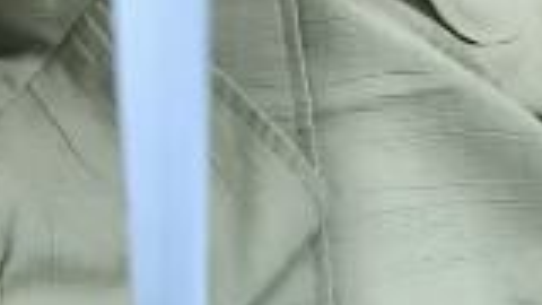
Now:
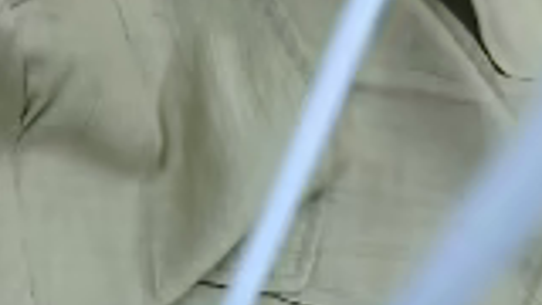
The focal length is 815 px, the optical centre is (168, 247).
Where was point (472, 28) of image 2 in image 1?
[428, 10]
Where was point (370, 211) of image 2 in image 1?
[379, 234]
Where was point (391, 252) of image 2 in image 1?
[416, 267]
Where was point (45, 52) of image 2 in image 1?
out of view
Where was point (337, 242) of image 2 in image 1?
[353, 277]
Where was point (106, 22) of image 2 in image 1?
[42, 148]
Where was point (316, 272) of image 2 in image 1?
out of view
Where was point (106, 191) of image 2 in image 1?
out of view
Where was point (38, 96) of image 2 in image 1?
out of view
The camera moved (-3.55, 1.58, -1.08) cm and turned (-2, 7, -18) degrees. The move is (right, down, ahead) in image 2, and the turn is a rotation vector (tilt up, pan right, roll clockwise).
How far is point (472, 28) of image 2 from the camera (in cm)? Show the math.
Match in image 1: (428, 10)
Lens distortion: small
With the camera's turn undone = (428, 10) rotated by (2, -7, 18) degrees = (388, 63)
Disparity in x = 388 - 472 = -84 px
Pixels from centre = 388 - 168 = 220 px
Depth = (focal length * move right - pixels from centre * move ahead) / disparity = (815 * (-3.55) - 220 * (-1.08)) / (-84) = (-2893.25 - (-237.6)) / (-84) = -2655.65 / (-84) = 31.6 cm
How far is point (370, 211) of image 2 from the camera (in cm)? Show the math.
Match in image 1: (379, 234)
Lens distortion: small
With the camera's turn undone = (379, 234) rotated by (2, -7, 18) degrees = (275, 256)
Disparity in x = 275 - 370 = -95 px
Pixels from centre = 275 - 168 = 107 px
Depth = (focal length * move right - pixels from centre * move ahead) / disparity = (815 * (-3.55) - 107 * (-1.08)) / (-95) = (-2893.25 - (-115.56)) / (-95) = -2777.69 / (-95) = 29.2 cm
